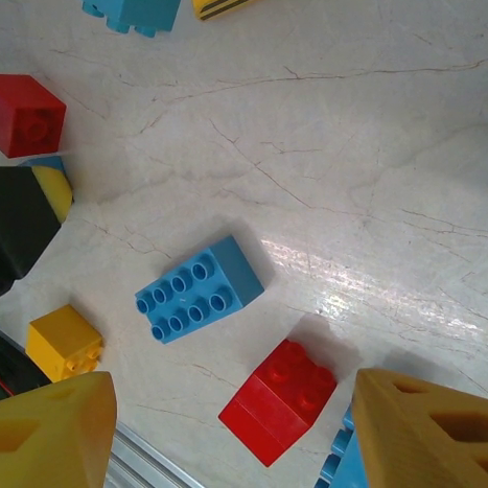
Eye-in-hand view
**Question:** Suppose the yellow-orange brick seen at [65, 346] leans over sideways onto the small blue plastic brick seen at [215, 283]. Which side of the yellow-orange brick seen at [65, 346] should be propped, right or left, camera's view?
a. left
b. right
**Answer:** b

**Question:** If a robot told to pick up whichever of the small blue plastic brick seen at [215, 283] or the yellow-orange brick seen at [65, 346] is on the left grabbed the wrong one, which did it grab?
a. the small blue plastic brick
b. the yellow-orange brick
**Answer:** a

